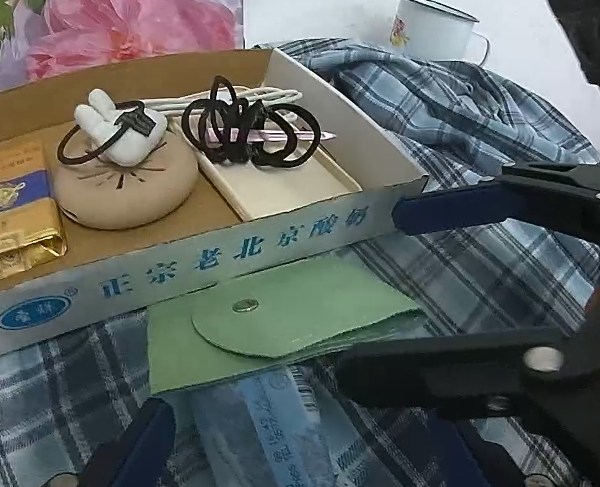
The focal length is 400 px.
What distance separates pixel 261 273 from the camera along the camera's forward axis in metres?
0.177

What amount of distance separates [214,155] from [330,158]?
0.233ft

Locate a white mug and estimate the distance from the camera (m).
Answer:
[431,23], 0.398 m

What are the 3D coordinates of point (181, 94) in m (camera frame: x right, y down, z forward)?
(-0.090, -0.116, 0.281)

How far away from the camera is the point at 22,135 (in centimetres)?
22.6

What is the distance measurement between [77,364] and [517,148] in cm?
34.1

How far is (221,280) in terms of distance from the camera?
169mm

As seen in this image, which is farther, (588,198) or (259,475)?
(588,198)

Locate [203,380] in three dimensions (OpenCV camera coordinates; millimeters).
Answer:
(-28, 39, 108)

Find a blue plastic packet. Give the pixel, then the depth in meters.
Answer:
[301,474], 0.092 meters

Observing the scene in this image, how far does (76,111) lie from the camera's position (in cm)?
18.1

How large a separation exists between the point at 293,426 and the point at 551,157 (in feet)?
1.035

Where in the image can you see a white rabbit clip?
[110, 128]

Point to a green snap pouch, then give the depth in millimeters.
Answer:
[270,320], 133 millimeters

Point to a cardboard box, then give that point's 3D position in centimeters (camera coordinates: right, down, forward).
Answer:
(172, 282), at (-5.1, 1.5, 15.2)

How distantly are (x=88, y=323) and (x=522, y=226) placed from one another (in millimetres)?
265

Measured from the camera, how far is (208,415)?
0.365 feet

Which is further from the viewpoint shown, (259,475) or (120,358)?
(120,358)

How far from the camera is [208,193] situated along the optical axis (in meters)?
0.214

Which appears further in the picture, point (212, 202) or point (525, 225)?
point (525, 225)

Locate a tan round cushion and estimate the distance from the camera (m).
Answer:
(126, 184), 0.184 m

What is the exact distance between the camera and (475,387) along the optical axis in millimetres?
71

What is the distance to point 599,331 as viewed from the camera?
0.209 ft
